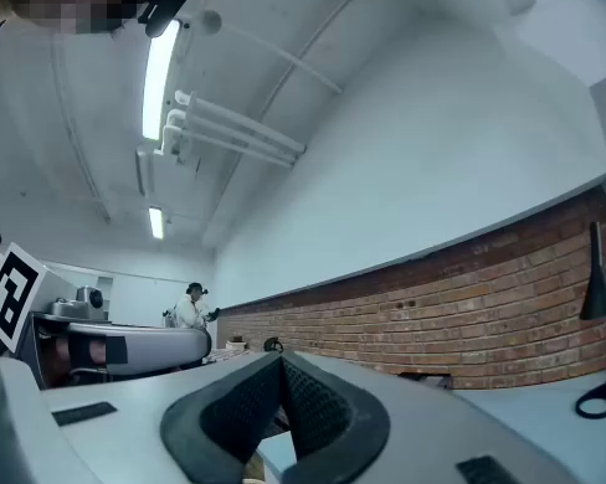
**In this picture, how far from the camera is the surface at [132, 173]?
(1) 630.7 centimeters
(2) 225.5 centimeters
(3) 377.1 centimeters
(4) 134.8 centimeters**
2

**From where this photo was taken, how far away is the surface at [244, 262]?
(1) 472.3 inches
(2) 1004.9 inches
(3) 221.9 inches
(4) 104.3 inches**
4

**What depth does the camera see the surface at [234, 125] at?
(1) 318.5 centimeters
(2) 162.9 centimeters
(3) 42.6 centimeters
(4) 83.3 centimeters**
2

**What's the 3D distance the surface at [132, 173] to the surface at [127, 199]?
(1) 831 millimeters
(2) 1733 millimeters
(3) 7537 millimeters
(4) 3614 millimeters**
1

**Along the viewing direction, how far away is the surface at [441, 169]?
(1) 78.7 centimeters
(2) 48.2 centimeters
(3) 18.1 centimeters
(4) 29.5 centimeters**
1

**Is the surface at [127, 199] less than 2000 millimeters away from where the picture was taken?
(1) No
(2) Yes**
1

